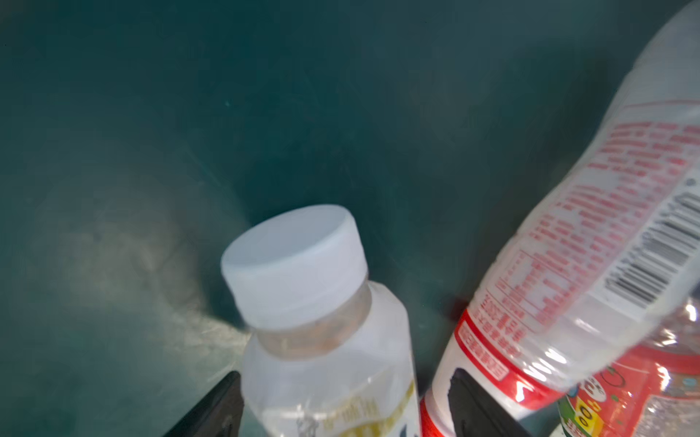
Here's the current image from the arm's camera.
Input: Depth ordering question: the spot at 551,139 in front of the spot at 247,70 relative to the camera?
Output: No
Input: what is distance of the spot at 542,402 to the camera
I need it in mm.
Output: 107 millimetres
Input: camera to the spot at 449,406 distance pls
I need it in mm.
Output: 90 millimetres
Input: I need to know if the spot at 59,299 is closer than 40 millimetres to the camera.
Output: No
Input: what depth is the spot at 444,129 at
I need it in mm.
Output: 97 millimetres
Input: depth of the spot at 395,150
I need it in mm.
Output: 95 millimetres
